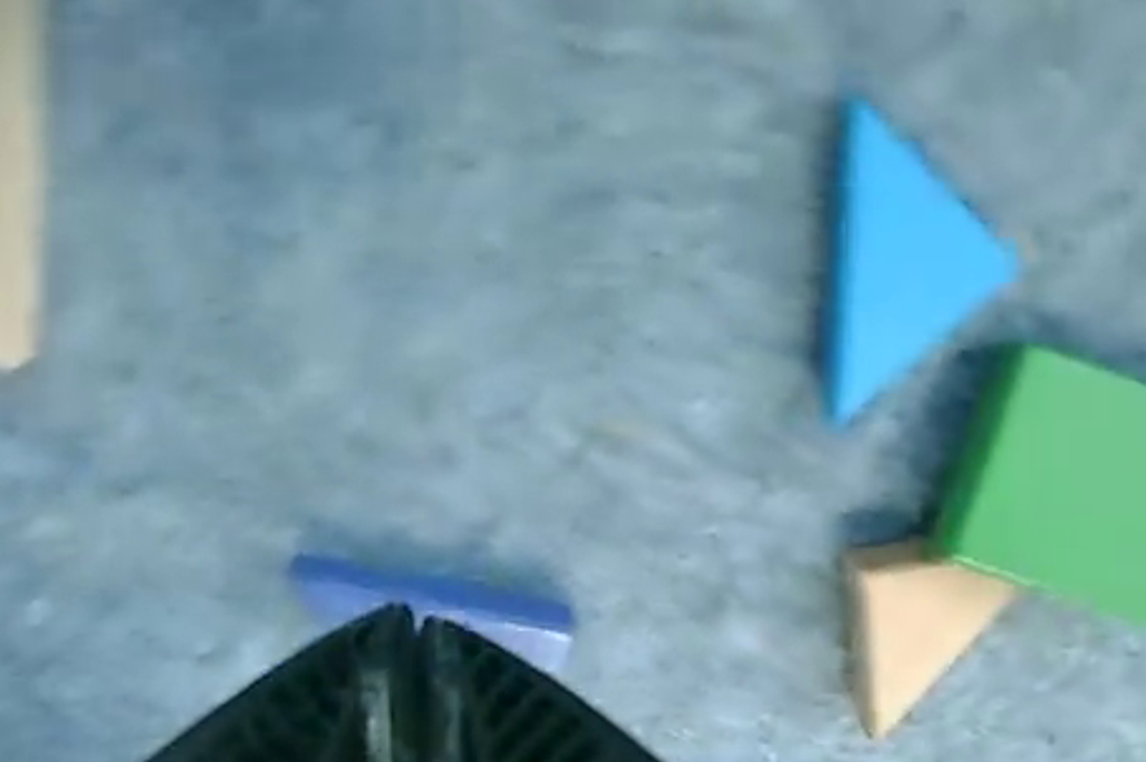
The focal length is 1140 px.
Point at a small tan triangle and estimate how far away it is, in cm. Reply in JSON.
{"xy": [909, 619], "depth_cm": 18.3}
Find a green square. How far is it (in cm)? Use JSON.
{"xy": [1081, 478], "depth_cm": 16.9}
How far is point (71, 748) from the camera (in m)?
0.20
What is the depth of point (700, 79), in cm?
15.9
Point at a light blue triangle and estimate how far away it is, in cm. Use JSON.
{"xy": [892, 253], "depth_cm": 16.0}
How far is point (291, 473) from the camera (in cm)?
18.4
